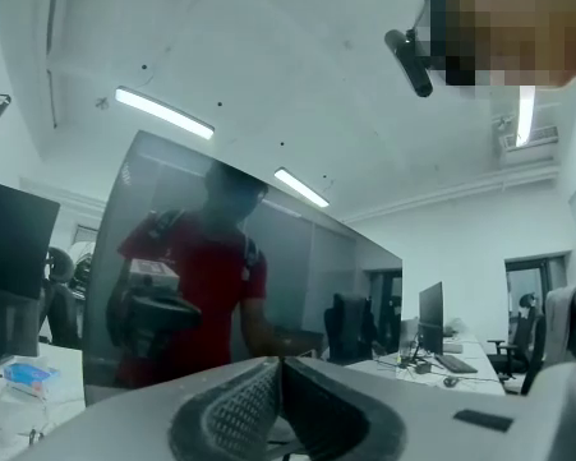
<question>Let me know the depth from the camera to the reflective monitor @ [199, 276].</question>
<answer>17.3 centimetres or so.</answer>
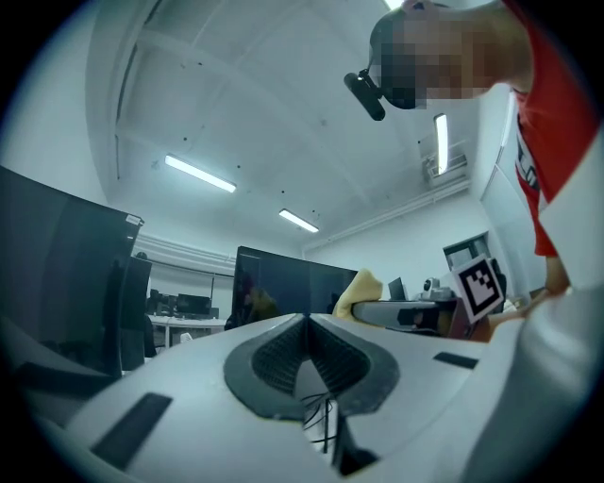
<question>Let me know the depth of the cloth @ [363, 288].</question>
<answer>16.9 centimetres or so.</answer>
